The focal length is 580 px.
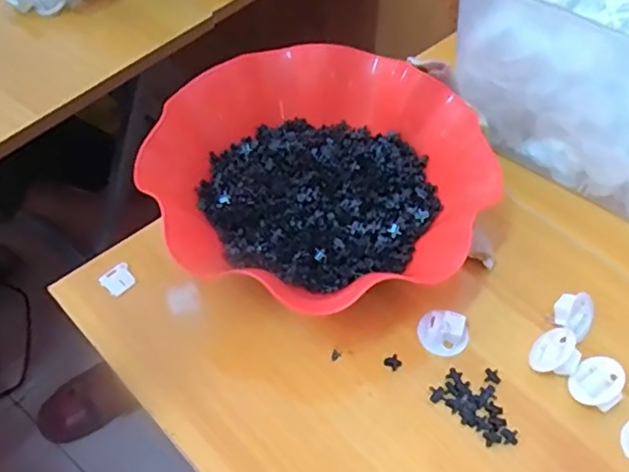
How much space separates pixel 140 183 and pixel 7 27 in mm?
285

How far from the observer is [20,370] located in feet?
2.649

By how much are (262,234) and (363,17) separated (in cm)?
52.1

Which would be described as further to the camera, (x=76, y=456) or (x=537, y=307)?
(x=76, y=456)

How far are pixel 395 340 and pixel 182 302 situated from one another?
140mm

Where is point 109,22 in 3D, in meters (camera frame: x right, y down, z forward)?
(-0.198, -0.207, 0.575)

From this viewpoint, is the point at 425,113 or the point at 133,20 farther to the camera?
the point at 133,20

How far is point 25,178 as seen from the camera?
842 millimetres

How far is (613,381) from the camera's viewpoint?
33.3 centimetres

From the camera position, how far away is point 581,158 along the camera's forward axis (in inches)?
16.16

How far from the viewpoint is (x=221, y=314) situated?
378 millimetres

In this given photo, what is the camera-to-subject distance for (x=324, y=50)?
42.9 centimetres

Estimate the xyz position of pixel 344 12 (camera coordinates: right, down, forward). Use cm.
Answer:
(4.2, -30.7, 79.6)

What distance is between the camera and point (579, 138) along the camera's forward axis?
0.405 metres

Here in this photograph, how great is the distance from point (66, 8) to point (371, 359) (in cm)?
41.9

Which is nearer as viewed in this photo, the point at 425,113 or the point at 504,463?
the point at 504,463

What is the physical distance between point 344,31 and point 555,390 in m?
0.615

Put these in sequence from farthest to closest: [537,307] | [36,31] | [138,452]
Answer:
[138,452] > [36,31] > [537,307]

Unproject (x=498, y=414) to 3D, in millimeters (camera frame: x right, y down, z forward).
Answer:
(110, 106, 340)

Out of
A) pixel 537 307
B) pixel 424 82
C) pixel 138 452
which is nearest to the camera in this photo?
pixel 537 307

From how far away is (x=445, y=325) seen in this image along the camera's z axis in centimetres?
35.9

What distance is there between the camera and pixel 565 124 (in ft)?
1.332

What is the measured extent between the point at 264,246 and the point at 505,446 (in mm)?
190
